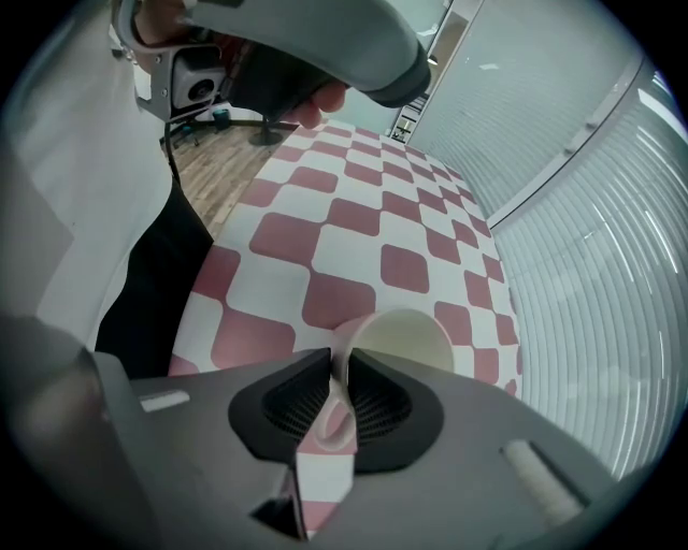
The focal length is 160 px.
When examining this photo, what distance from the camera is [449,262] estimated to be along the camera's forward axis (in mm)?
271

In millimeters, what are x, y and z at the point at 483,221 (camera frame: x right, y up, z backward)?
(405, 143, -370)

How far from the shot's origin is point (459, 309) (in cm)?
23.6

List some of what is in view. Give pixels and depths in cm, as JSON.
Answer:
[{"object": "cup", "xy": [400, 337], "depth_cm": 12.6}]

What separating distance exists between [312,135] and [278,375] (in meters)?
0.511

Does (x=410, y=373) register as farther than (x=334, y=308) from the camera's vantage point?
No

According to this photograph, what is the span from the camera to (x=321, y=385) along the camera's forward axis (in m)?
0.094

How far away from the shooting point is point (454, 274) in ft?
0.862

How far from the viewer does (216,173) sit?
1.309 metres

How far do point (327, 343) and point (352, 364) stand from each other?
85 mm

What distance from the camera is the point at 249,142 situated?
1.671m

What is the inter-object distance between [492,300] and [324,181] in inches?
16.47

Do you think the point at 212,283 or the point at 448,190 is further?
the point at 448,190

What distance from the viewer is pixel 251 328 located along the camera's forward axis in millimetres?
162

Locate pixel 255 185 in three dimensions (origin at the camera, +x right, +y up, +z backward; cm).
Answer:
(-15.1, 15.2, -24.8)

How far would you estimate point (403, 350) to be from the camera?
127mm

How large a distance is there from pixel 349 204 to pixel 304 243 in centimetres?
11.3

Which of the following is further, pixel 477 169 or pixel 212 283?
pixel 477 169
